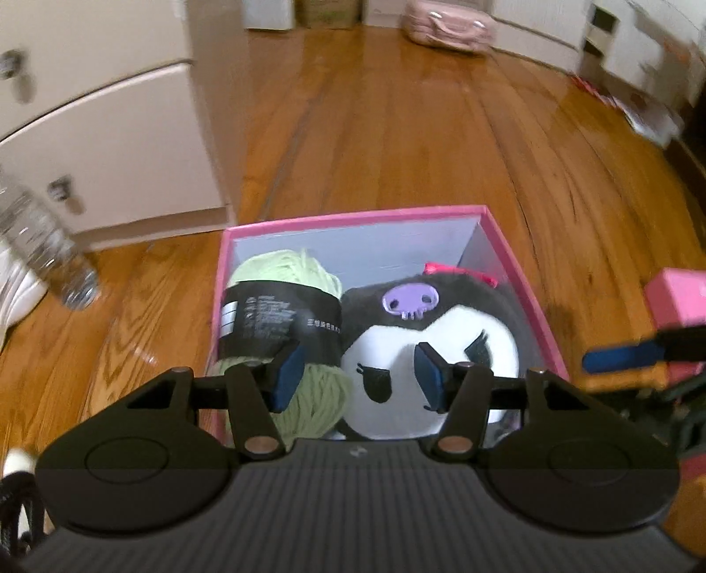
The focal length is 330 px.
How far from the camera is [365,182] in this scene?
421mm

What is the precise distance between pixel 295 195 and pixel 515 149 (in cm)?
38.8

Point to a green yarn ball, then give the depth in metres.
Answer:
(283, 273), 0.173 metres

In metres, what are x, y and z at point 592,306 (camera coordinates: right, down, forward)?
(0.285, 0.040, 0.321)

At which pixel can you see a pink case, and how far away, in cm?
(446, 26), 74.0 cm

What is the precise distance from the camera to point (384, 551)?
0.035 meters

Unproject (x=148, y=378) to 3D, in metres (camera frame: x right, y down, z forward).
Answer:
(-0.198, 0.101, 0.257)

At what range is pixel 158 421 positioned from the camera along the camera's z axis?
60 mm

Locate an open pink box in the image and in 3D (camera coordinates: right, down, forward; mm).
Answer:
(506, 262), at (109, -8, 223)

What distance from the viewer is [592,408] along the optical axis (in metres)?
0.062

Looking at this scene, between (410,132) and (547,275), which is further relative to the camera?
(410,132)

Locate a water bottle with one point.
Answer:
(44,246)

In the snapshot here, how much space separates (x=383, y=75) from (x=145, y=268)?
2.074 ft

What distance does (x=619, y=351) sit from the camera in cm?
15.3

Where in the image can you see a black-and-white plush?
(440, 326)

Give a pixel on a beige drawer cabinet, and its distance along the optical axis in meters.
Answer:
[114, 145], 0.218 meters

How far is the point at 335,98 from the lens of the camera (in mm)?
570

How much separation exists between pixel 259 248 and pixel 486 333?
0.171m

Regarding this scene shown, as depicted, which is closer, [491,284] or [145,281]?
[491,284]

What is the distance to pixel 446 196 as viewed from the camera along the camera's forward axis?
1.350 ft

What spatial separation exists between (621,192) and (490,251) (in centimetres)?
48.4

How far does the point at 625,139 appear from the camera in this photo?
63.4 cm
